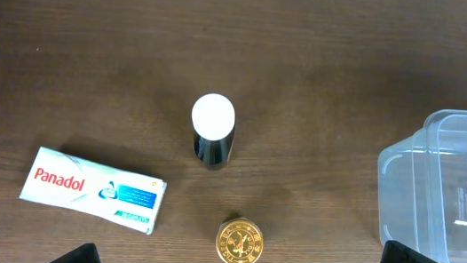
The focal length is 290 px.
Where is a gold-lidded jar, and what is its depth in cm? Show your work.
Position in the image: (240, 243)
Opposite edges: (216, 242), (263, 242)
Apparent span = 263 - 216 = 47 px
Physical span ≈ 4.0 cm
Distance from the camera = focal length × physical span / apparent span = 290 × 4.0 / 47 = 24.7 cm
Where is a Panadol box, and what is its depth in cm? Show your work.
Position in the image: (92, 188)
Opposite edges: (29, 172), (159, 208)
Apparent span = √((159 - 29)² + (208 - 172)²) = 135 px
Physical span ≈ 12.2 cm
Distance from the camera = focal length × physical span / apparent span = 290 × 12.2 / 135 = 26.2 cm
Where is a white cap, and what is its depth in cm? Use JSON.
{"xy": [213, 129], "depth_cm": 20.3}
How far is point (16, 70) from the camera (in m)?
0.311
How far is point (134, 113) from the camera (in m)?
0.311
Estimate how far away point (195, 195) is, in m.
0.298
